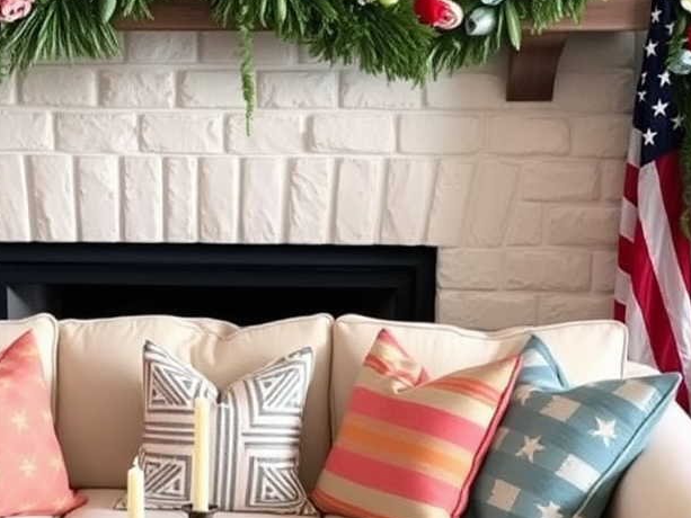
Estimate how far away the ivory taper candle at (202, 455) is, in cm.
202.0
